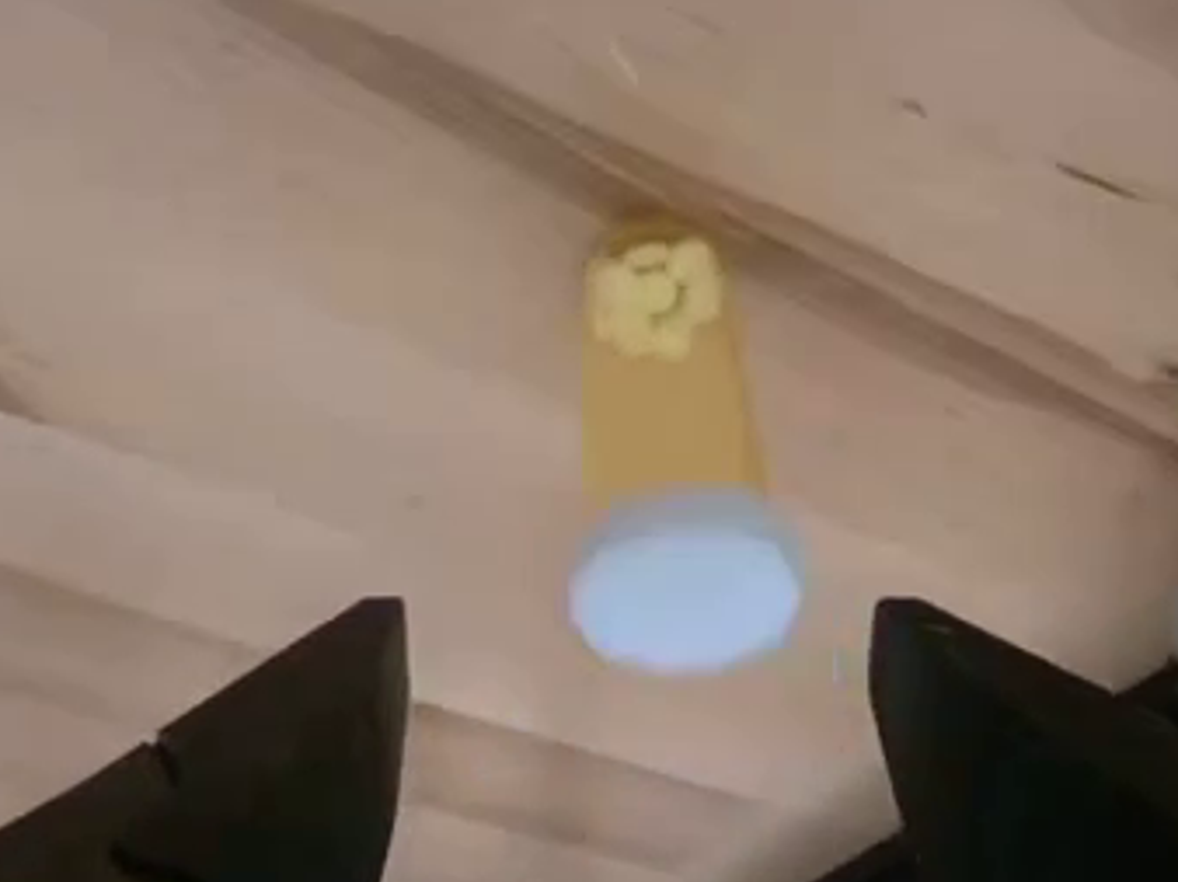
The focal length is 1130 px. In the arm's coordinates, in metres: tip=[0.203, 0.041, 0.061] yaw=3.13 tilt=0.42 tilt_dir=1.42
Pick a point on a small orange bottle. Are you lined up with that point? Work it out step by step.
Small orange bottle: pixel (667, 475)
Spot straight below the gripper: (649, 507)
Error right in the picture ≈ 0.002 m
Error up in the picture ≈ -0.002 m
Picture right, in the arm's axes = (cos(yaw), sin(yaw)) = (cos(3.13), sin(3.13)) = (-1.000, 0.012)
Picture up, in the arm's axes = (-sin(yaw), cos(yaw)) = (-0.012, -1.000)
Move = error right * picture right + error up * picture up = 0.002 * (-1.000, 0.012) + (-0.002) * (-0.012, -1.000) = (-0.002, 0.002) m
Goal = tip + move = (0.203, 0.041) + (-0.002, 0.002) = (0.201, 0.043) m
Distance to move = sqrt((-0.002)^2 + 0.002^2) = 0.003 m
Lined up (within 0.02 m)? 0.003 < 0.02, so yes
